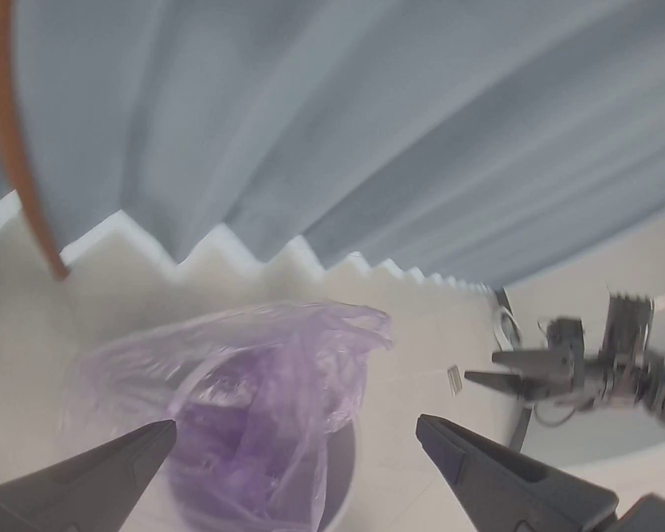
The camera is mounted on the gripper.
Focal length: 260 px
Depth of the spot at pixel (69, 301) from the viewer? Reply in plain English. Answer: The camera sees the spot at pixel (69, 301) at a depth of 27.1 centimetres.
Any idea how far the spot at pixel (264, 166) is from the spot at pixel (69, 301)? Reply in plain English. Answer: The spot at pixel (264, 166) and the spot at pixel (69, 301) are 37.9 centimetres apart.
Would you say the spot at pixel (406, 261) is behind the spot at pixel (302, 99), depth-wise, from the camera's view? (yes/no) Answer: yes
